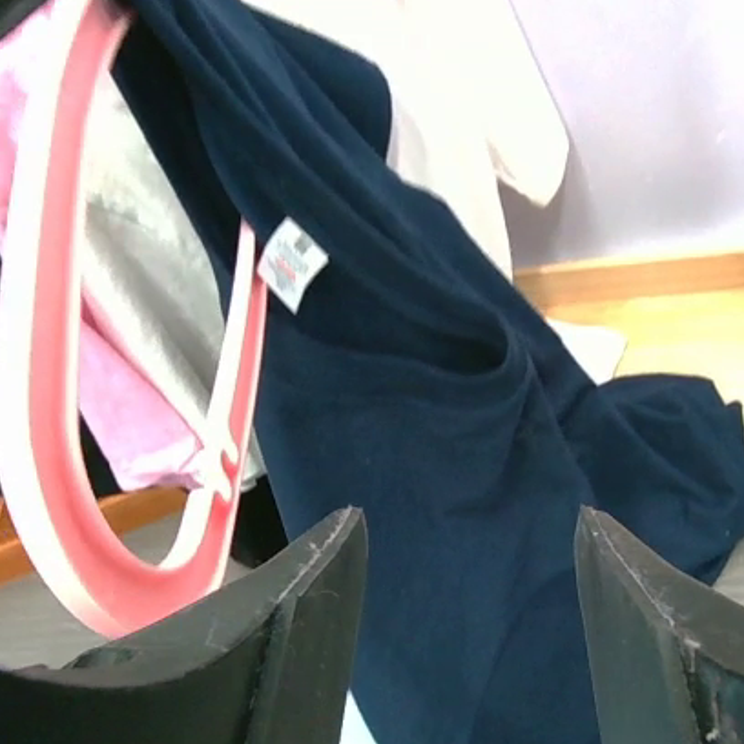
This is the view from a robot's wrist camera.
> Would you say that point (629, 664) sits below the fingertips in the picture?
yes
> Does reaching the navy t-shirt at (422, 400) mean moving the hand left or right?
left
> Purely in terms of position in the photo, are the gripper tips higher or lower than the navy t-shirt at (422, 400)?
lower
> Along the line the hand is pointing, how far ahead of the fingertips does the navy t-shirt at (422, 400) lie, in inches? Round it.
6
